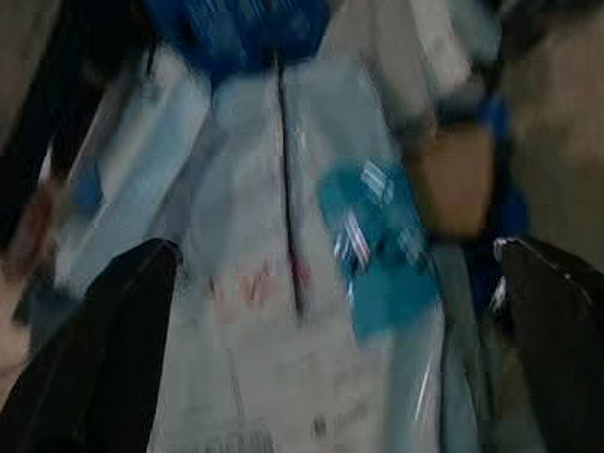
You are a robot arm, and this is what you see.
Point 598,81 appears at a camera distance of 19.8 centimetres.
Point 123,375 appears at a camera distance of 8.1 centimetres.
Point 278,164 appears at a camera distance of 22.6 centimetres.
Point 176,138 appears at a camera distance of 25.9 centimetres.
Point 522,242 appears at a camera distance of 10.7 centimetres.
